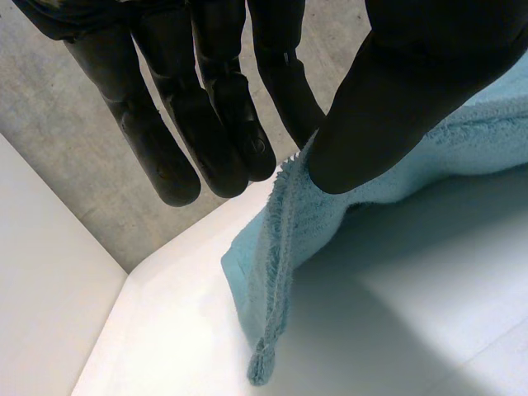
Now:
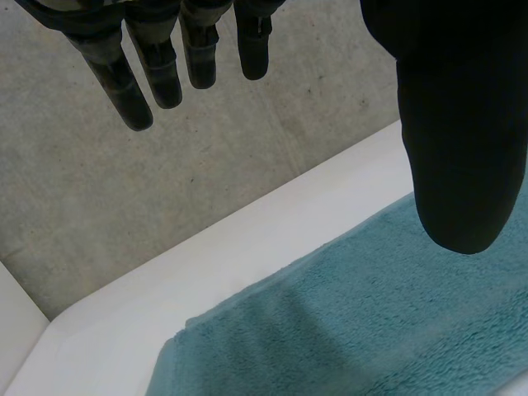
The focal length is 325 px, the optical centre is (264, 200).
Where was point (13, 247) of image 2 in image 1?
[87, 208]
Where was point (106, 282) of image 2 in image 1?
[173, 235]
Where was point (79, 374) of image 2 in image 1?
[165, 307]
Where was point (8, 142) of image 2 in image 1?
[69, 106]
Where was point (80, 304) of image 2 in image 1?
[152, 256]
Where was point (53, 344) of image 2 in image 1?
[135, 289]
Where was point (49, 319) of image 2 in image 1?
[127, 272]
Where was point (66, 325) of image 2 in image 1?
[143, 274]
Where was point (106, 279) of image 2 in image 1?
[173, 232]
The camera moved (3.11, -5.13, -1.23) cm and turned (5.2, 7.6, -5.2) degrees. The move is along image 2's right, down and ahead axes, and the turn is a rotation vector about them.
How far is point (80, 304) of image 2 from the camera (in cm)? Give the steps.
Same point in image 1: (152, 256)
Lens distortion: small
Corrected for the turn = (152, 256) rotated by (-5.2, -7.6, 5.2) degrees = (92, 278)
Parallax in y = 278 - 304 = -26 px
Pixels from centre = 278 - 200 = 78 px
Depth = (focal length * move down - pixels from centre * move ahead) / parallax = (325 * (-5.13) - 78 * (-1.23)) / (-26) = (-1667.25 - (-95.94)) / (-26) = -1571.31 / (-26) = 60.4 cm
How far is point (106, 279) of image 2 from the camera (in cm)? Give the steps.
Same point in image 1: (173, 232)
Lens distortion: small
Corrected for the turn = (173, 232) rotated by (-5.2, -7.6, 5.2) degrees = (119, 253)
Parallax in y = 253 - 279 = -26 px
Pixels from centre = 253 - 200 = 53 px
Depth = (focal length * move down - pixels from centre * move ahead) / parallax = (325 * (-5.13) - 53 * (-1.23)) / (-26) = (-1667.25 - (-65.19)) / (-26) = -1602.06 / (-26) = 61.6 cm
